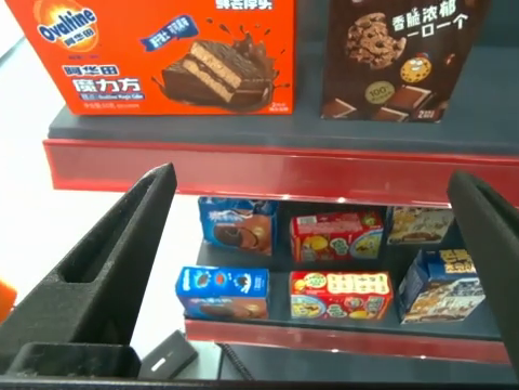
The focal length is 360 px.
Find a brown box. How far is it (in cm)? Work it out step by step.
Pixel: (399, 42)
Opposite edges: (327, 61), (465, 61)
Span in the image = 465 - 327 = 138 px
Physical span ≈ 8.4 cm
Distance = focal length * physical span / span in the image = 360 * 8.4 / 138 = 21.9 cm
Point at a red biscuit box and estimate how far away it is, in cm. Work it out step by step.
Pixel: (330, 294)
Opposite edges: (291, 295), (391, 295)
Span in the image = 391 - 291 = 100 px
Physical span ≈ 14.5 cm
Distance = focal length * physical span / span in the image = 360 * 14.5 / 100 = 52.2 cm
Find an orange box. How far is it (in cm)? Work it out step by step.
Pixel: (145, 57)
Opposite edges: (40, 57), (293, 57)
Span in the image = 293 - 40 = 253 px
Physical span ≈ 16.5 cm
Distance = focal length * physical span / span in the image = 360 * 16.5 / 253 = 23.5 cm
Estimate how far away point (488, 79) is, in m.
0.287
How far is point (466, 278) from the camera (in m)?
0.454
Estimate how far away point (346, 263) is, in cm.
62.8
